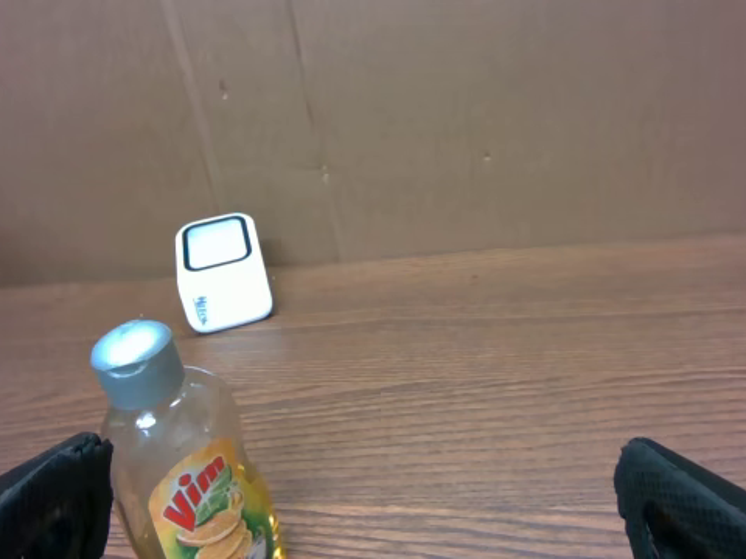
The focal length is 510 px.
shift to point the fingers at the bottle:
left by 8 cm / down by 10 cm
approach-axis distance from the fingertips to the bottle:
8 cm
